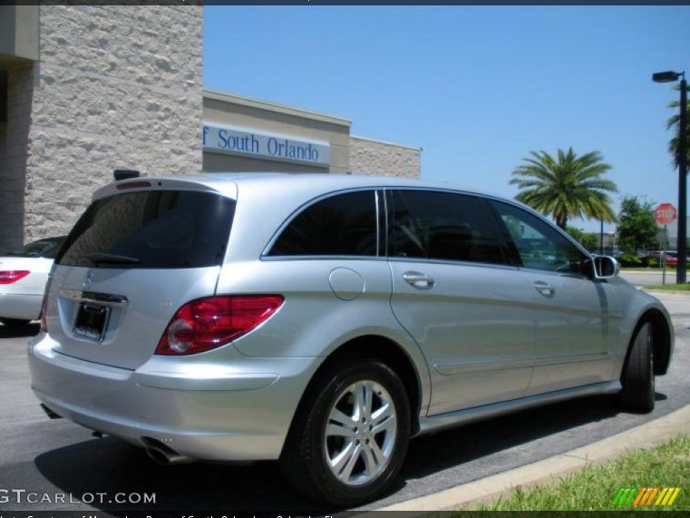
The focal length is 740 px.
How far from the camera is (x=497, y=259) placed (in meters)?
4.87

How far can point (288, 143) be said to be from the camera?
70.8 feet

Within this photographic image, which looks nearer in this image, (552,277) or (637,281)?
(552,277)

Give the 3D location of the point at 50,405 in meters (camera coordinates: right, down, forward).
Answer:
(-1.59, 0.79, 4.02)

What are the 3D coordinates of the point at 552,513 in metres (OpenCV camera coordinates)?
(0.98, 1.20, 3.53)

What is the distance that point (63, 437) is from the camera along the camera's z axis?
512 cm

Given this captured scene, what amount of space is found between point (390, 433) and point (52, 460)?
7.11 ft

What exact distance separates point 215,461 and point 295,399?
460mm

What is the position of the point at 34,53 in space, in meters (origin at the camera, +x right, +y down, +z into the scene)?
(-5.99, -3.97, 14.36)

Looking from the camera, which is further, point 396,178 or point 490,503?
point 396,178

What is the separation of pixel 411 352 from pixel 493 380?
0.80 m

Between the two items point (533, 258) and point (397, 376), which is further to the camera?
point (533, 258)

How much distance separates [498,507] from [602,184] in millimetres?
43535

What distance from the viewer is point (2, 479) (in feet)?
13.9

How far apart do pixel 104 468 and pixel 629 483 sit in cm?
299

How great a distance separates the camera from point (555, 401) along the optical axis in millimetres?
5245

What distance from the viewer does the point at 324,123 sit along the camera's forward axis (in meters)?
22.8

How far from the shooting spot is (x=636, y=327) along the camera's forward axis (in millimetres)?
6079

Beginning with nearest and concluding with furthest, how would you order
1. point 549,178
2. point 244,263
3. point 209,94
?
point 244,263, point 209,94, point 549,178

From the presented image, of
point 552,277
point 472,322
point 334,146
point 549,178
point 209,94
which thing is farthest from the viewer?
point 549,178

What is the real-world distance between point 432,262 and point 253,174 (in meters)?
1.16

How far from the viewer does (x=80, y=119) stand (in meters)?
15.3

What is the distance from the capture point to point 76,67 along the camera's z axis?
1514 cm
